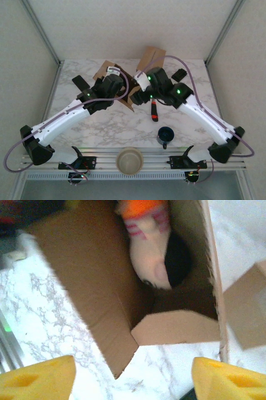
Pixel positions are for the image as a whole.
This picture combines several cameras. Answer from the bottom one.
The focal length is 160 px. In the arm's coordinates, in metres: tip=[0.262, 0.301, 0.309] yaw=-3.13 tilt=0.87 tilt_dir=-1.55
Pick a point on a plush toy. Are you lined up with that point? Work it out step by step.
Plush toy: pixel (147, 254)
Where the gripper would land if lowered vertically: (136, 374)
Error right in the picture ≈ 0.019 m
Error up in the picture ≈ 0.169 m
Picture right, in the arm's axes = (cos(yaw), sin(yaw)) = (cos(-3.13), sin(-3.13)) = (-1.000, -0.012)
Picture up, in the arm's axes = (-sin(yaw), cos(yaw)) = (0.012, -1.000)
Move = error right · picture right + error up · picture up = 0.019 · (-1.000, -0.012) + 0.169 · (0.012, -1.000) = (-0.017, -0.169) m
Target = tip + move = (0.262, 0.301) + (-0.017, -0.169) = (0.245, 0.132) m
Length of the move = √((-0.017)² + (-0.169)²) = 0.170 m
Lined up (within 0.02 m)? 0.170 ≥ 0.02, so no
